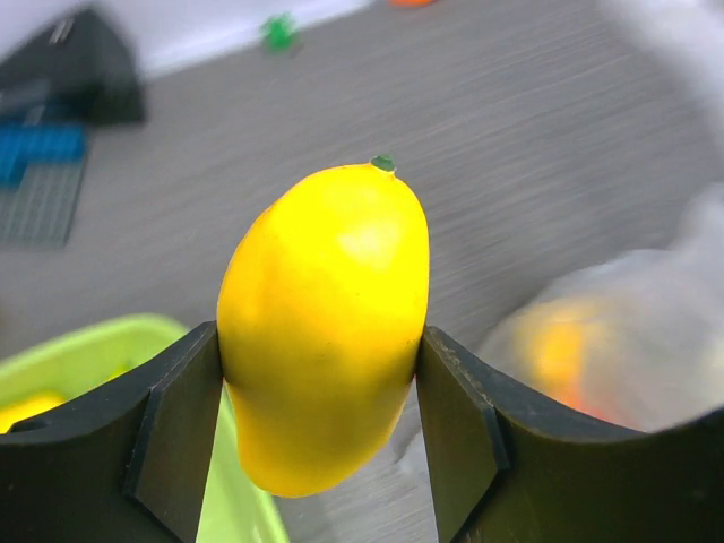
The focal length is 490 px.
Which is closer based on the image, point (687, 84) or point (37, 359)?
point (37, 359)

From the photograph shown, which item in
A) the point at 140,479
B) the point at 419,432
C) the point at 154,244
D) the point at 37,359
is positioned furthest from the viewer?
the point at 154,244

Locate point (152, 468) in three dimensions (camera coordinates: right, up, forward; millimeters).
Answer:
(-37, -35, 83)

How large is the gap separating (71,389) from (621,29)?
757 millimetres

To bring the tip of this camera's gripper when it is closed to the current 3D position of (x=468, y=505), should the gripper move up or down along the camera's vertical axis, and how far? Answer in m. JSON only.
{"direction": "down", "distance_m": 0.025}

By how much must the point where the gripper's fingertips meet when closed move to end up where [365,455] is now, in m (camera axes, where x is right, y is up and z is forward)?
(0.015, -0.038, 0.002)

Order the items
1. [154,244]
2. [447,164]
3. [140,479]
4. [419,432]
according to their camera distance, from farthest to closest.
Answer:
[447,164], [154,244], [419,432], [140,479]

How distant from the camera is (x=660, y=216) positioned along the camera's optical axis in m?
0.544

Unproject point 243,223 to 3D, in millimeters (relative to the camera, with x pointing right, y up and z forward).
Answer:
(-128, 52, 518)

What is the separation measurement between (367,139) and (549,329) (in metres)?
0.283

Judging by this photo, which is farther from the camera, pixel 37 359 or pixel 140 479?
pixel 37 359

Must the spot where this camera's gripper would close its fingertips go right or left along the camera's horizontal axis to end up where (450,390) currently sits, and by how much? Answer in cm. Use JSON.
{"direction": "right", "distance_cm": 3.3}

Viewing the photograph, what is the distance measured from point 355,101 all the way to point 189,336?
20.09 inches

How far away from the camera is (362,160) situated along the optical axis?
554 mm

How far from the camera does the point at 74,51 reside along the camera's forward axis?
19.16 inches

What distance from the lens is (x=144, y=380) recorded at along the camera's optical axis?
0.092m

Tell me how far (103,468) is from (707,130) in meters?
0.705

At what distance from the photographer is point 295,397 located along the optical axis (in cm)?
12.6

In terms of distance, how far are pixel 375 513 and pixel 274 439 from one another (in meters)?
0.330

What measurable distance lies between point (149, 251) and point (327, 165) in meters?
0.215

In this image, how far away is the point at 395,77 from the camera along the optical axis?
60.0cm

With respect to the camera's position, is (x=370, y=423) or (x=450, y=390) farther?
(x=370, y=423)

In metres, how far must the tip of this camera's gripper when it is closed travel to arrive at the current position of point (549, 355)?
0.386

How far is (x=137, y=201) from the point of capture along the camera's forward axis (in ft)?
1.711

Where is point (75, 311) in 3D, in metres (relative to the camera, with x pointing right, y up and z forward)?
(-0.291, -0.041, 0.473)

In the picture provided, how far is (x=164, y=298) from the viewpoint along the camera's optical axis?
0.483m

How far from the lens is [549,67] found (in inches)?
24.18
